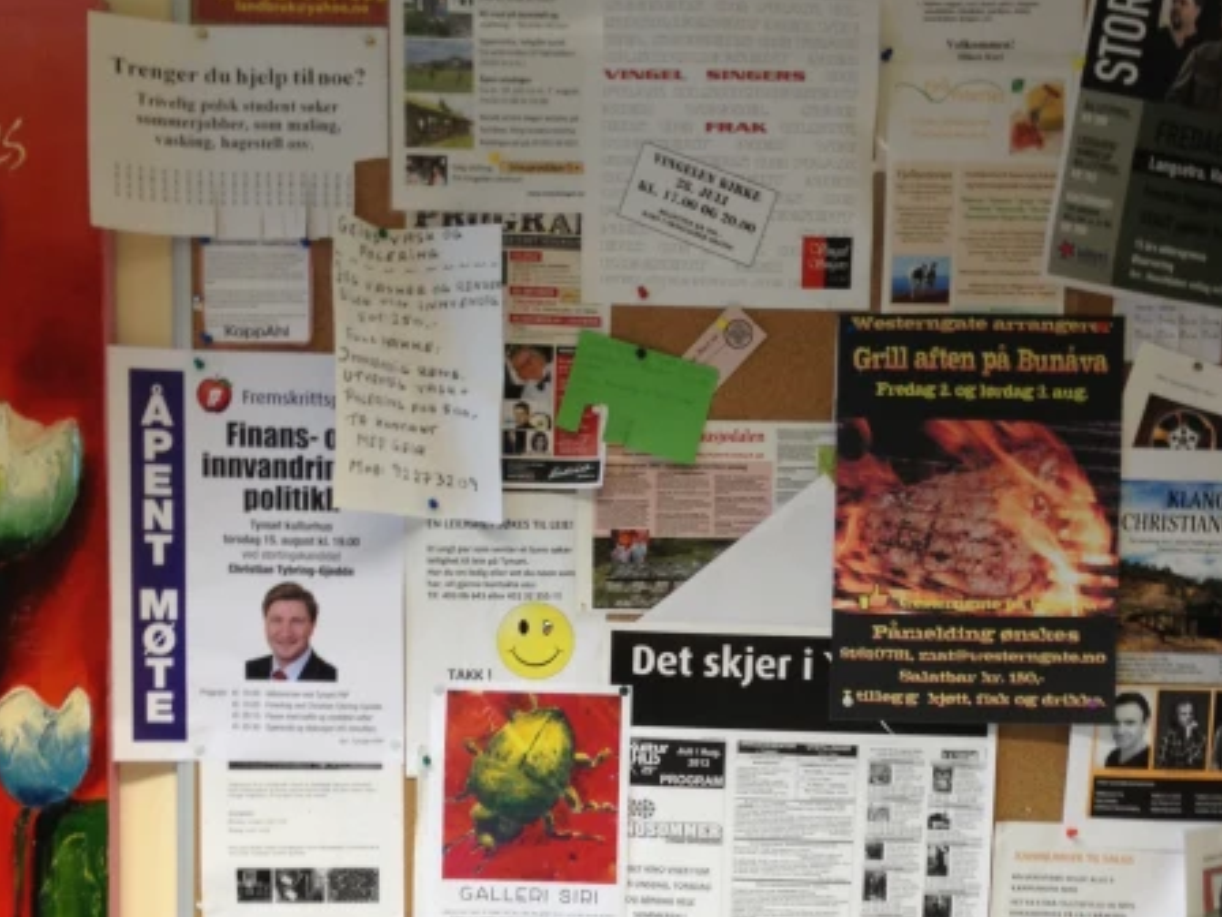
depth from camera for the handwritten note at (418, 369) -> Approx. 1.5 meters.
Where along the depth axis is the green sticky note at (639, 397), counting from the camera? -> Approx. 1.5 meters.
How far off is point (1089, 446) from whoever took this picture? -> Approx. 1.5 meters.
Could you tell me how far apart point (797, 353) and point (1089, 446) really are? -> Approx. 0.2 meters.
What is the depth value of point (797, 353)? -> Approx. 1.5 meters.
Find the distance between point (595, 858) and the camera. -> Approx. 1.5 meters.
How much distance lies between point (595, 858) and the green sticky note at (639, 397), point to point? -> Approx. 0.4 meters.
